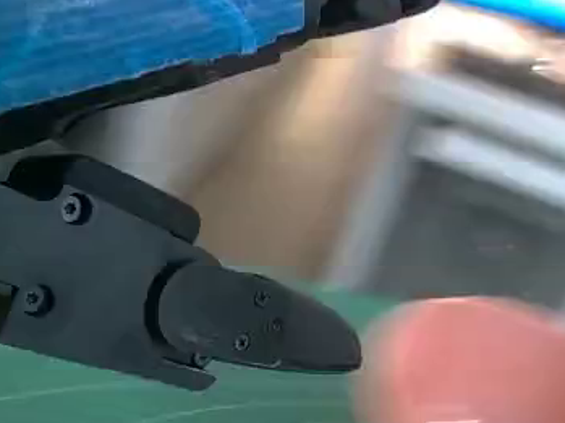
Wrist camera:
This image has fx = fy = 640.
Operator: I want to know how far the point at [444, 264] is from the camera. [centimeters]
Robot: 112.2 centimeters
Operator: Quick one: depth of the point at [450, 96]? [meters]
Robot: 0.928 meters
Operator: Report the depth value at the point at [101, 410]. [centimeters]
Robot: 35.0 centimeters
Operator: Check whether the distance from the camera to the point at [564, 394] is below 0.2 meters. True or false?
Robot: false
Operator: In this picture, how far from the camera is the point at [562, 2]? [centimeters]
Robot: 112.9 centimeters
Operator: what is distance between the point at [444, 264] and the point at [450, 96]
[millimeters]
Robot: 331 millimeters
